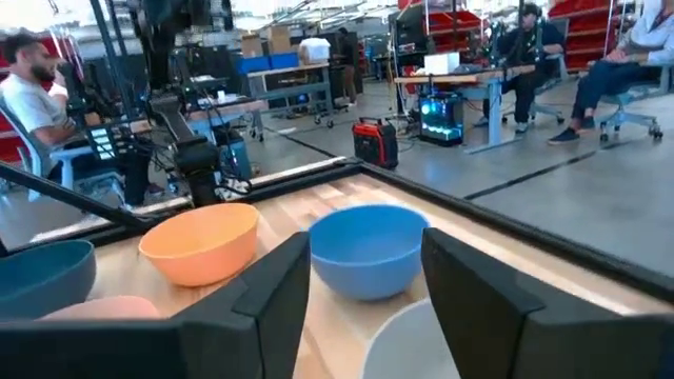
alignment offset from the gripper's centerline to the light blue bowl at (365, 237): right by 3.0 centimeters, then down by 17.1 centimeters
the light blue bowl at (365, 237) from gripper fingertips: 36.5 centimeters
